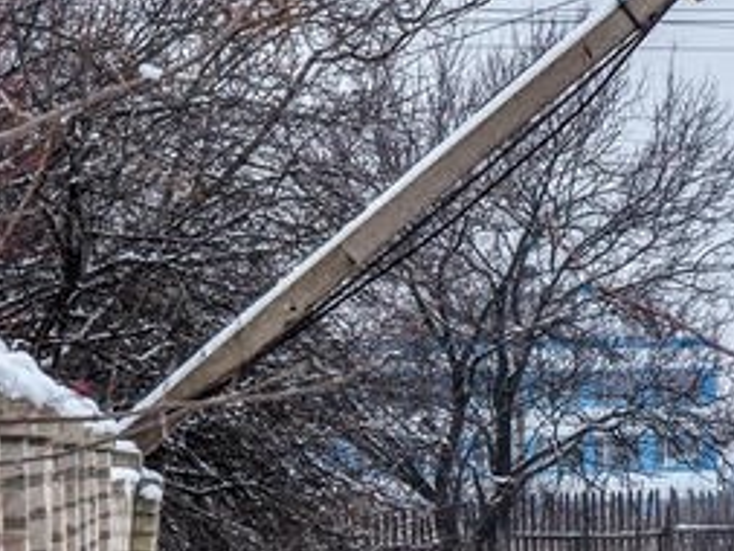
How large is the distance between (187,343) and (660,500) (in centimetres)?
2249

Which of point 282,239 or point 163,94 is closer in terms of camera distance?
point 163,94

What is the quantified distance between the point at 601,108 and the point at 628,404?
167 inches

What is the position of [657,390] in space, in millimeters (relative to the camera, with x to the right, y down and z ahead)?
(4068, 1612, 35104)

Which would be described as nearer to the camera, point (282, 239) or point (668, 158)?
point (282, 239)

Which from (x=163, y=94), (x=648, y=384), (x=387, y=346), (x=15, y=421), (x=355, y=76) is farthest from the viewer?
(x=648, y=384)

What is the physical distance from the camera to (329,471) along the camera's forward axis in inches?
618

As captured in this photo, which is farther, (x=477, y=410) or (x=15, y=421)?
(x=477, y=410)

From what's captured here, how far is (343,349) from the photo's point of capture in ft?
50.6

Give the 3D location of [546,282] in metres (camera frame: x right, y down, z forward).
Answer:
(2.54, 0.11, 35.42)

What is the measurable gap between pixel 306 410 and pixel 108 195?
221 centimetres

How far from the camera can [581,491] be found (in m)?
36.6

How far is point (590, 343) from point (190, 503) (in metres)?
18.0

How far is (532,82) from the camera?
14.2 meters

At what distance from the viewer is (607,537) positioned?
3527 cm

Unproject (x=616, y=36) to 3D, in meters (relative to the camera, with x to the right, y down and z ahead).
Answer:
(1.45, -1.39, 14.51)

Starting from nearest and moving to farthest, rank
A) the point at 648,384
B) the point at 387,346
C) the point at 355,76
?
the point at 355,76 → the point at 387,346 → the point at 648,384

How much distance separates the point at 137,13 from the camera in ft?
40.6

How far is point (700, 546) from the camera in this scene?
3566cm

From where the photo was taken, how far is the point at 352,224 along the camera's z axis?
44.6 feet

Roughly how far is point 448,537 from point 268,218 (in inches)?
730

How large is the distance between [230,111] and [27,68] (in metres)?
2.99

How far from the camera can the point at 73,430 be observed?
532 cm
